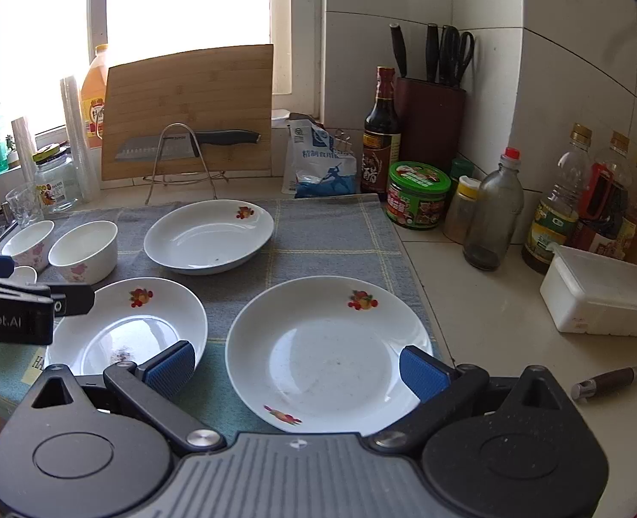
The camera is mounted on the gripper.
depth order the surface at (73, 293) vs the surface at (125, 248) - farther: the surface at (125, 248)
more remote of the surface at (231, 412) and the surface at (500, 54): the surface at (500, 54)
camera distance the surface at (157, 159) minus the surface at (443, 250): 7 centimeters
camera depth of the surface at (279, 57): 63 centimeters
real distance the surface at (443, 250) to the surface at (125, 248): 48 centimeters
